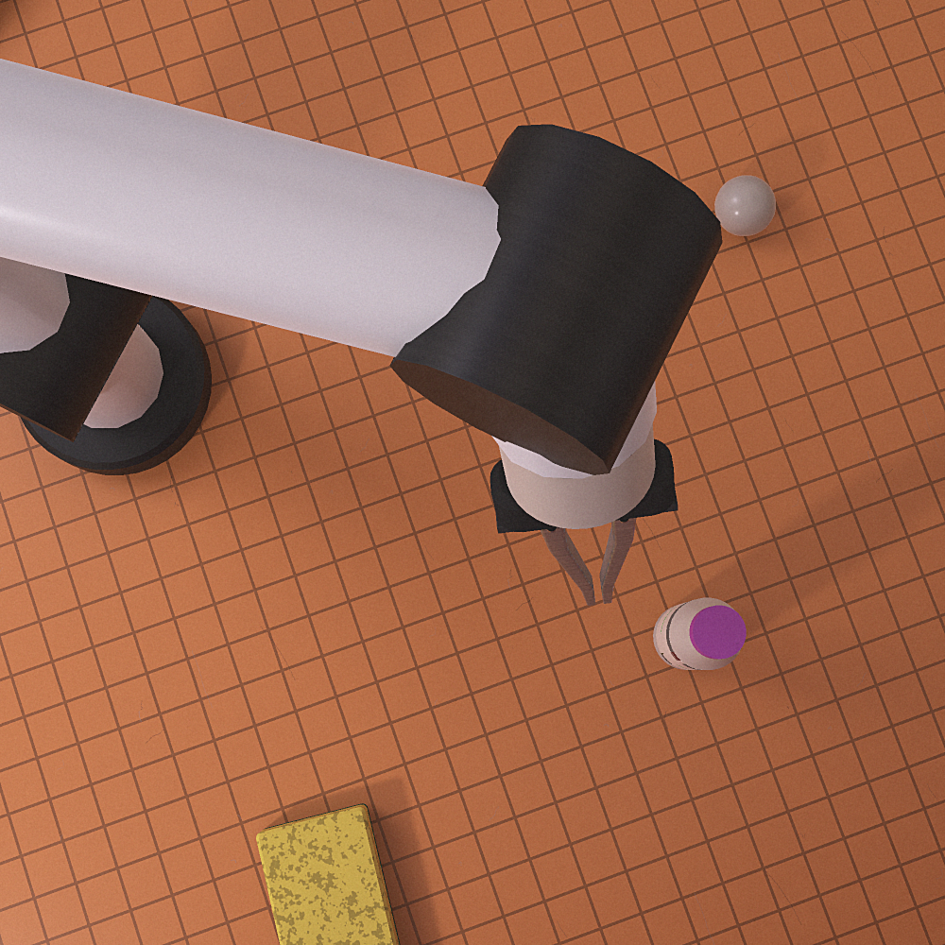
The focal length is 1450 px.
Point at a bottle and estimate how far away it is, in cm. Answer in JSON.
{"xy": [699, 634], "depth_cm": 81.5}
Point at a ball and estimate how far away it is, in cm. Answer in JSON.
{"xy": [745, 205], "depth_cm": 93.9}
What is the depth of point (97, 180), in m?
0.516
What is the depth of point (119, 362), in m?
0.823
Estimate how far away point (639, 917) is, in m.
0.917
